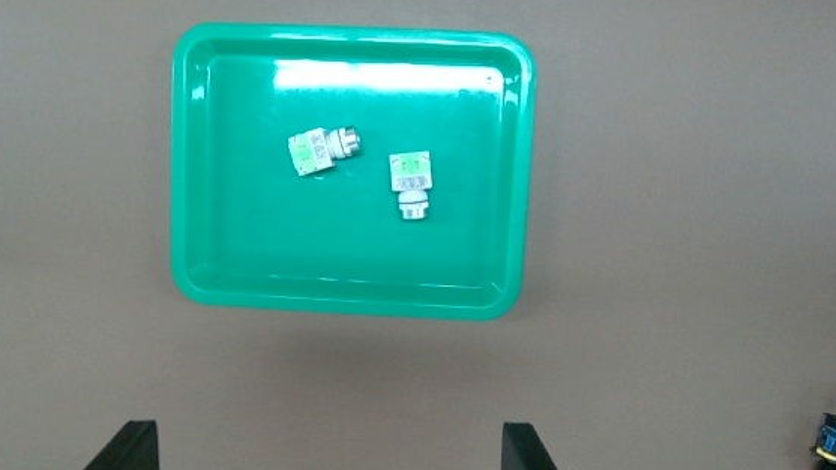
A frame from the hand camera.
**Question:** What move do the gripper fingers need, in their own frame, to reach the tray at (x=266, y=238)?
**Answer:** 9.3 cm to the left, 0.3 cm up, 41.6 cm forward

